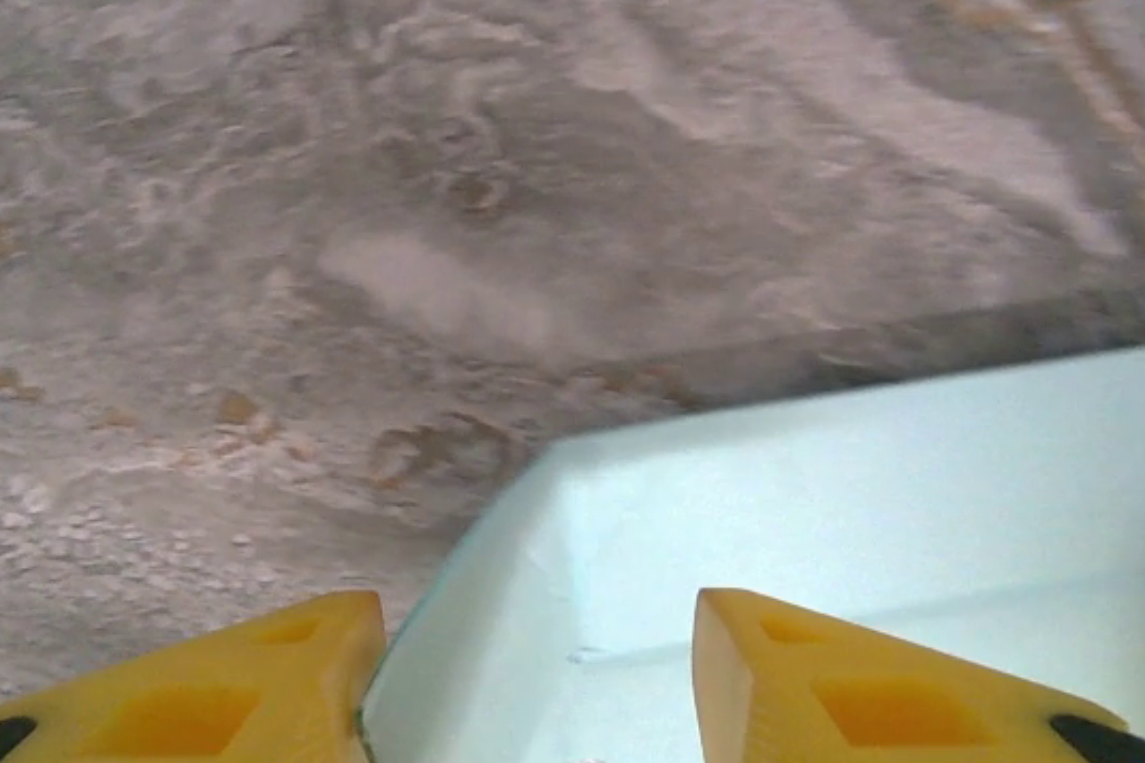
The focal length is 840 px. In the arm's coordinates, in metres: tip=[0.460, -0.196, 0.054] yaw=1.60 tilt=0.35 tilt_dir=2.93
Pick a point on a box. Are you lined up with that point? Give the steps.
Box: at (1000, 516)
Going straight down, the gripper lands at: (518, 538)
Offset right in the image ≈ 0.075 m
Offset up in the image ≈ 0.002 m
Image right, in the arm's axes = (cos(yaw), sin(yaw)) = (cos(1.60), sin(1.60)) = (-0.029, 1.000)
Image up, in the arm's axes = (-sin(yaw), cos(yaw)) = (-1.000, -0.029)
Move = offset right × image right + offset up × image up = 0.075 × (-0.029, 1.000) + 0.002 × (-1.000, -0.029) = (-0.004, 0.075) m
New position = tip + move = (0.460, -0.196) + (-0.004, 0.075) = (0.456, -0.121) m
Length of the move = √((-0.004)² + 0.075²) = 0.075 m
Lined up (within 0.02 m)? 0.075 ≥ 0.02, so no
